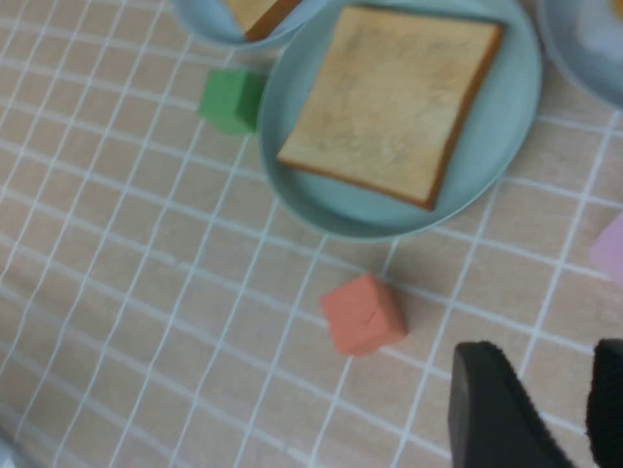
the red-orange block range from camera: 34 centimetres.
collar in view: Nope.
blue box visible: Nope.
